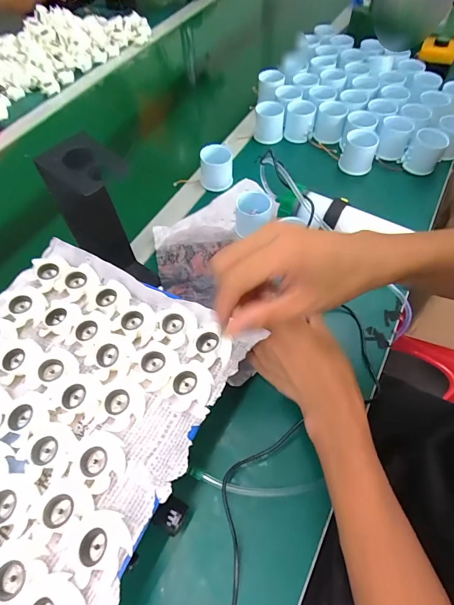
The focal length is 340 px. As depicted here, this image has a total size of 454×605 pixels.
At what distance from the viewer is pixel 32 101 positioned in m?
0.79

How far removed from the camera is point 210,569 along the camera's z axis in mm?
310

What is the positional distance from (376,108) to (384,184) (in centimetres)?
14.3

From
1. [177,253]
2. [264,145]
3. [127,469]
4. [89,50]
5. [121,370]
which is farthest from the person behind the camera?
[89,50]

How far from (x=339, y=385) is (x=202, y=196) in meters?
0.40

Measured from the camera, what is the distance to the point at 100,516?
256 mm

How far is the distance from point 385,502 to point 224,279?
0.22 metres

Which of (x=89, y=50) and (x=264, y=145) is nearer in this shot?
(x=264, y=145)

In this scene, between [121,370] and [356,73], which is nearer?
[121,370]

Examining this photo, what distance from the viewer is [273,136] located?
64.2cm

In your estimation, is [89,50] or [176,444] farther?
[89,50]

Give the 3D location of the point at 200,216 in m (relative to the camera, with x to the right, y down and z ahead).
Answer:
(-0.041, -0.135, 0.536)

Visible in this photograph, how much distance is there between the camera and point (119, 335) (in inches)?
13.05

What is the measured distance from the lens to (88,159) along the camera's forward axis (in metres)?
0.29

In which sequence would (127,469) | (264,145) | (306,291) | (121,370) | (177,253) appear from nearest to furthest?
(306,291), (127,469), (121,370), (177,253), (264,145)

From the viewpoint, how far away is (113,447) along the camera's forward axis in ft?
0.93

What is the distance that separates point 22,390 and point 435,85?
81.5 cm

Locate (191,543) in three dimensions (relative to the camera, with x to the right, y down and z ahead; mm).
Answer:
(-34, 228, 323)

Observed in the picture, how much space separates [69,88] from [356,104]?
660 mm

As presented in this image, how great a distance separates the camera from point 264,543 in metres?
0.33

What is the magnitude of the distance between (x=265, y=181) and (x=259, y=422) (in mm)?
337

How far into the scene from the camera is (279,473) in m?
0.35

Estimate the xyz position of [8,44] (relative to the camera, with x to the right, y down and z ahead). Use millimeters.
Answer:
(-545, -644, 853)
